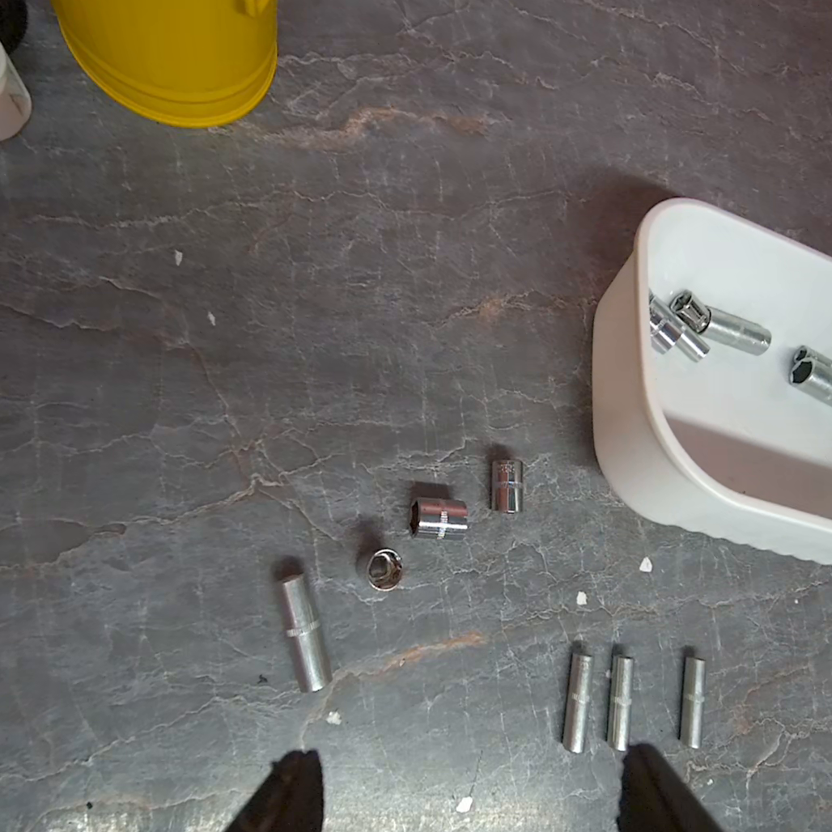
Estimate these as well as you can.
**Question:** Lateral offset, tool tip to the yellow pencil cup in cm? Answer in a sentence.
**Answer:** I'd say 11.5 cm left.

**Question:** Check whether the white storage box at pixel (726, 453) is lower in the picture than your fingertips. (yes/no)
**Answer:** No.

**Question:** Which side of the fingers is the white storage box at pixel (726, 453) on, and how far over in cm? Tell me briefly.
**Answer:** Looks like 16.3 cm right.

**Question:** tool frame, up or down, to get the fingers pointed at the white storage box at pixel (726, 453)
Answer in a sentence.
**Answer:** Shift down.

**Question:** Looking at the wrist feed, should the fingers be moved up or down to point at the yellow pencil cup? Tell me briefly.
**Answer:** Up in the wrist-cam view.

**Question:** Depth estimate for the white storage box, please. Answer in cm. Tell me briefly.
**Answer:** 34.7 cm, roughly.

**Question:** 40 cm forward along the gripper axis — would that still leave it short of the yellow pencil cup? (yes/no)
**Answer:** no

